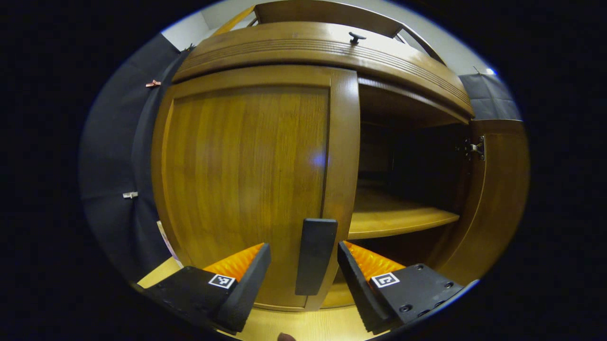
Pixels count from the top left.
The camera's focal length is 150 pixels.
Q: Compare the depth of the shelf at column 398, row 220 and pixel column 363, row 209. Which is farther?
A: Pixel column 363, row 209
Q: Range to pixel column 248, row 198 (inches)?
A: 6.2 in
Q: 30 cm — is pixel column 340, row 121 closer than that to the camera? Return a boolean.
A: True
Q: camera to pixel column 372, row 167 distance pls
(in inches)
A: 20.3 in
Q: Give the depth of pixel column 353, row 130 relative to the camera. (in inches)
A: 5.8 in
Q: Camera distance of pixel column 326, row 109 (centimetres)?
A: 14.5 cm
